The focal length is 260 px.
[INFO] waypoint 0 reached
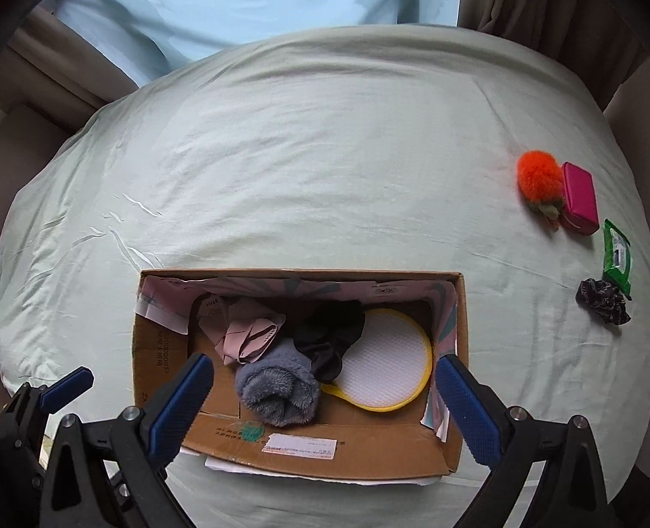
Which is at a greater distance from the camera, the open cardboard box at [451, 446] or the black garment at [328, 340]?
the black garment
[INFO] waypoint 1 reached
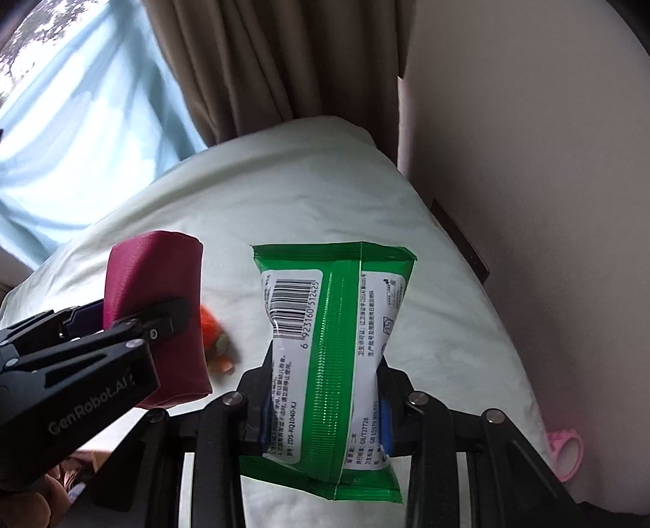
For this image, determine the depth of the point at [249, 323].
33.3 cm
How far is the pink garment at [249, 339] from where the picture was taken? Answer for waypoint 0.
24.6 cm
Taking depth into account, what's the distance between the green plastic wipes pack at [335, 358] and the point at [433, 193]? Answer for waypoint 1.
61.5 cm
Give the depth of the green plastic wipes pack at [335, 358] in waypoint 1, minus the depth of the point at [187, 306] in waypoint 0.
-20.2 cm
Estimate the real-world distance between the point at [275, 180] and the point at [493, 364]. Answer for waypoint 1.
46.0 cm
